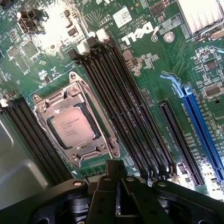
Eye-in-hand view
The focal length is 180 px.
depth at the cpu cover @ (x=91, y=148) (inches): 8
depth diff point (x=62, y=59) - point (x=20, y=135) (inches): -2
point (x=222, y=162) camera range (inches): 7
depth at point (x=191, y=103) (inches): 6
